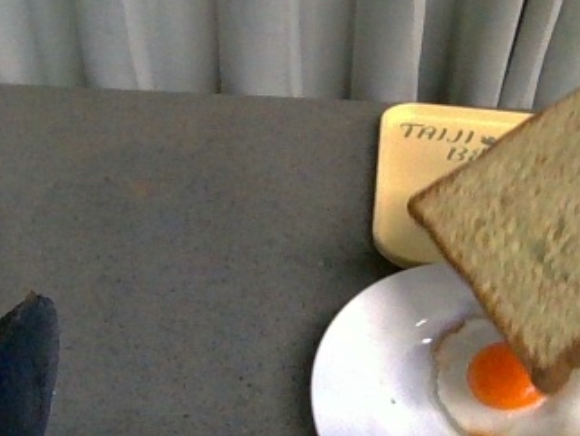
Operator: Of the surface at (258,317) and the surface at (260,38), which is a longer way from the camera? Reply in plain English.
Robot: I think the surface at (260,38).
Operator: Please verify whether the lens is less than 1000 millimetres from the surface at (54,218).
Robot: yep
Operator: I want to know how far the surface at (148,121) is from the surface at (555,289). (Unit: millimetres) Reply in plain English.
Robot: ~465 millimetres
